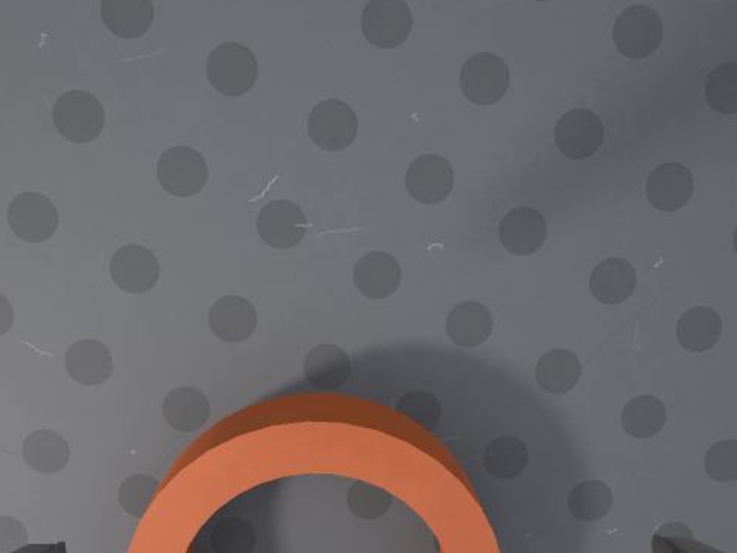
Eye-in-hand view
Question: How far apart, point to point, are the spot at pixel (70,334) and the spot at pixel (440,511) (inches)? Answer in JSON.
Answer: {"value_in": 4.5}

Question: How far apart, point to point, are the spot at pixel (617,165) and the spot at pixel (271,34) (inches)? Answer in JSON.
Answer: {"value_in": 4.0}

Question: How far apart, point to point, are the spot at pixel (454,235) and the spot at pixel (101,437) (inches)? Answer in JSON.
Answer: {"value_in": 4.6}

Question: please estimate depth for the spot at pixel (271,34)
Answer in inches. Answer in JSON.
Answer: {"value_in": 7.3}

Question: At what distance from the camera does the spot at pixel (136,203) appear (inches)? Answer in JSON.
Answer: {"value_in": 7.5}

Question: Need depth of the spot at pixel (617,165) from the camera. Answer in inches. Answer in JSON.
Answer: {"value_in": 7.7}

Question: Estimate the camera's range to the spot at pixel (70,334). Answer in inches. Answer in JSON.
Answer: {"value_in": 7.7}

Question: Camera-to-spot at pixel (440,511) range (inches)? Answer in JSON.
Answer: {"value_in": 7.2}

